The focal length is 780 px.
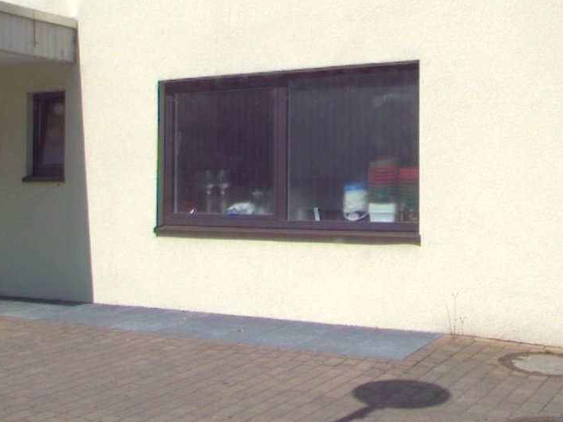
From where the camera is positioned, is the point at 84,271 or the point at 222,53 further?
the point at 84,271

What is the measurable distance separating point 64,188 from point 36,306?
4.28 feet

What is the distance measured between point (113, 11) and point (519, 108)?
462cm

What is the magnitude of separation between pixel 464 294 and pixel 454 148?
3.98 ft

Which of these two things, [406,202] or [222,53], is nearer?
[406,202]

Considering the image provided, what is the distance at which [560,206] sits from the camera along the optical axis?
6221 millimetres

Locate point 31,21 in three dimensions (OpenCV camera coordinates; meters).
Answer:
(-2.66, -1.94, 8.30)

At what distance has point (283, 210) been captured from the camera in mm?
7591

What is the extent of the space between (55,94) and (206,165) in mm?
2076

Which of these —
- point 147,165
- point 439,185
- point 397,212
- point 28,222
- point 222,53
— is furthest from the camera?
point 28,222

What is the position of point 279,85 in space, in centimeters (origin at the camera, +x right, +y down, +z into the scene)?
(-1, -119, 760)

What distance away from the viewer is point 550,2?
621 centimetres

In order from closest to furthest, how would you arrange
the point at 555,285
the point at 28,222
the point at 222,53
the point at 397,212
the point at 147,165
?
the point at 555,285 < the point at 397,212 < the point at 222,53 < the point at 147,165 < the point at 28,222

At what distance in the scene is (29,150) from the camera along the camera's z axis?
9.37 metres

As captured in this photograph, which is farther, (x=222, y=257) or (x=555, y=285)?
(x=222, y=257)

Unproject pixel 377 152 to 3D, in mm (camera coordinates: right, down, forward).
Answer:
(887, -520, 7083)

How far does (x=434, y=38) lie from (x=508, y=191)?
1.44 metres

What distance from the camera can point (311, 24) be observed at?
731 cm

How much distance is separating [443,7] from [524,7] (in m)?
0.70

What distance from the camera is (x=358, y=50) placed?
23.2 ft

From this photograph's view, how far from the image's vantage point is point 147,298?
8.40 m

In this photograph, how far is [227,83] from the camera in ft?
26.0

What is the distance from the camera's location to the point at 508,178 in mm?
6432
